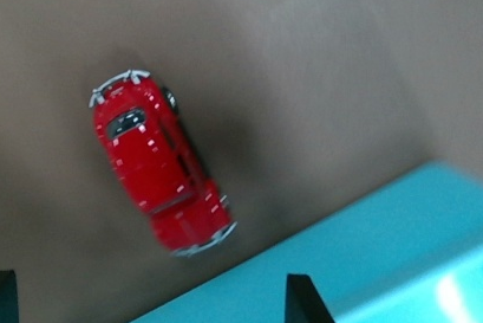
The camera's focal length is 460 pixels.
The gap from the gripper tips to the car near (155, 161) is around 9 centimetres.
